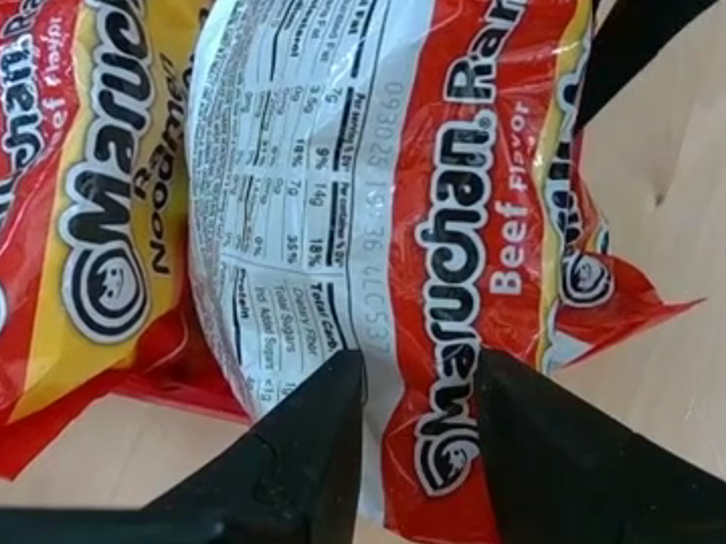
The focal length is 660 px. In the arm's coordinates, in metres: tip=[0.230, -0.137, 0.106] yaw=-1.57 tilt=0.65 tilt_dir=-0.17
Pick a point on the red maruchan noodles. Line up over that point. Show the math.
Red maruchan noodles: at (371, 193)
Where the gripper would land: (416, 374)
Error right in the picture ≈ -0.008 m
Error up in the picture ≈ 0.030 m
Picture right, in the arm's axes = (cos(yaw), sin(yaw)) = (cos(-1.57), sin(-1.57)) = (0.001, -1.000)
Picture up, in the arm's axes = (-sin(yaw), cos(yaw)) = (1.000, 0.001)
Move = error right × picture right + error up × picture up = -0.008 × (0.001, -1.000) + 0.030 × (1.000, 0.001) = (0.030, 0.008) m
New position = tip + move = (0.230, -0.137) + (0.030, 0.008) = (0.260, -0.129) m
Length of the move = √(0.030² + 0.008²) = 0.031 m
Already lined up (within 0.02 m)? 0.031 ≥ 0.02, so no
